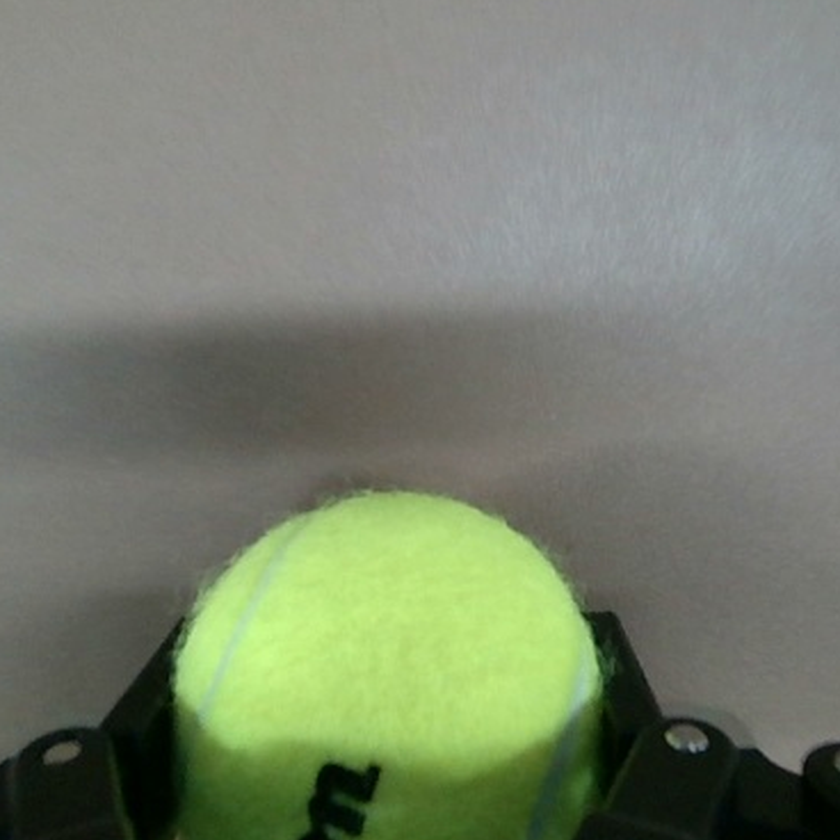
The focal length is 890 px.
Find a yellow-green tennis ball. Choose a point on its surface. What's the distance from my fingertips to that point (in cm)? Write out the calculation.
Where the fingertips would meet: at (399, 653), depth ~ 16.4 cm
Yellow-green tennis ball: at (389, 672), depth ~ 12.7 cm
Forward = object depth - fingertip depth = 12.7 - 16.4 = -3.7 cm
Right of the fingertips ~ 0.1 cm
Down from the fingertips ~ -1.1 cm
Straight-line distance = sqrt(forward**2 + right**2 + down**2) = sqrt((-3.7)**2 + 0.1**2 + (-1.1)**2) = 3.9 cm
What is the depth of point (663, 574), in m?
0.189
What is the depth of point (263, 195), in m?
0.187
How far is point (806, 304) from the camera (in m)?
0.185
